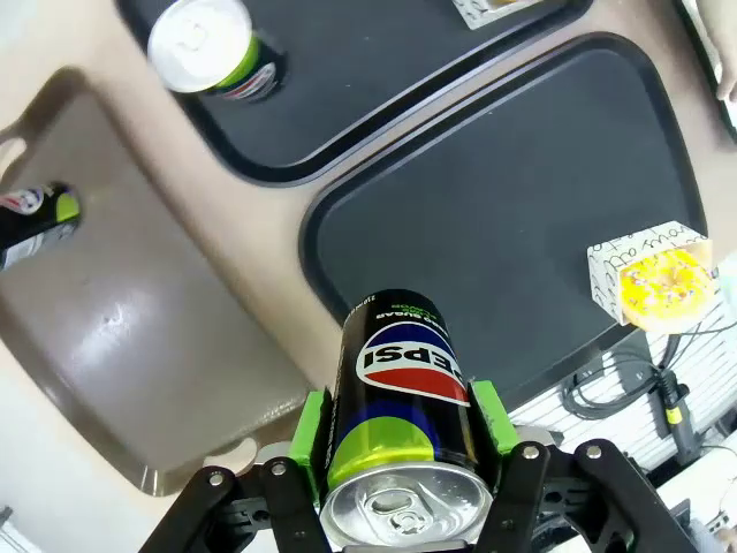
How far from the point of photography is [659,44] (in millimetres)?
257

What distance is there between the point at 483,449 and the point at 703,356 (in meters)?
0.714

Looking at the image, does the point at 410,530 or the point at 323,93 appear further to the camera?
the point at 323,93

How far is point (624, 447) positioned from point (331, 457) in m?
0.761

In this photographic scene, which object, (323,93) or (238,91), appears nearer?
(238,91)

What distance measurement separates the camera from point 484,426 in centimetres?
11.8

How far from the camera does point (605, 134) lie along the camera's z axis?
0.290 m

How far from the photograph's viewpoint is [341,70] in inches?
10.84

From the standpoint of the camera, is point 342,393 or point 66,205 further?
point 66,205

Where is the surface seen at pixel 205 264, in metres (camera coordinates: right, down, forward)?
(-0.134, -0.015, 0.328)

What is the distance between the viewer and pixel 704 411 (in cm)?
61.3

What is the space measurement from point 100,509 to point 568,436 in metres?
0.757

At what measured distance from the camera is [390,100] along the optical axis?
284mm

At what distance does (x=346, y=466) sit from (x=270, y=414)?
30.3 cm

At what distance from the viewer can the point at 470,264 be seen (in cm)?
33.2

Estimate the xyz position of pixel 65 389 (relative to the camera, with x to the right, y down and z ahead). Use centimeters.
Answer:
(-34.5, 12.2, 37.6)

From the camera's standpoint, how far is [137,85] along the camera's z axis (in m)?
0.273
